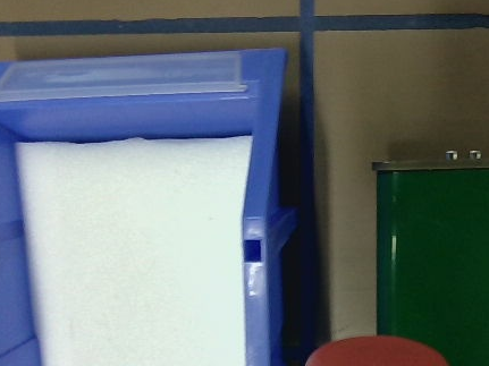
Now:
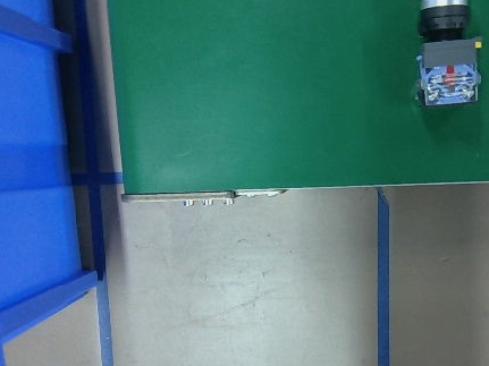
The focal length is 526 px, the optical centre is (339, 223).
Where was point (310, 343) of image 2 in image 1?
out of view
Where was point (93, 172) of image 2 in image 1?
[307, 346]
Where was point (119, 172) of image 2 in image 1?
hidden
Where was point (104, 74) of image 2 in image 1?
[328, 244]
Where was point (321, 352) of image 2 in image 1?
out of view
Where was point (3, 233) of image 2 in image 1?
out of view
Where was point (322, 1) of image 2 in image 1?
out of view
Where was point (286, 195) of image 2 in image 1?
out of view
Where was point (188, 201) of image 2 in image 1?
out of view
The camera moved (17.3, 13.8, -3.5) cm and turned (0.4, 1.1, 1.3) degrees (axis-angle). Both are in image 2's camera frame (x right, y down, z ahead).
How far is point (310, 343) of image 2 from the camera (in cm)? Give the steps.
In image 1: out of view, so can't triangulate
Depth ≈ 45.2 cm
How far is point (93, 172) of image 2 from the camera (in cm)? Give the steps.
In image 1: (307, 346)
Lens distortion: small
Corrected for the turn = (307, 346) rotated by (-0.4, -1.1, -1.3) degrees = (300, 351)
Disparity in x = 300 − 93 = 207 px
Pixels from centre = 300 − 339 = -39 px
Depth = (focal length × move right − pixels from centre × move ahead) / disparity = (526 × 17.3 − (-39) × (-3.5)) / 207 = (9099.8 − 136.5) / 207 = 8963.3 / 207 = 43.3 cm
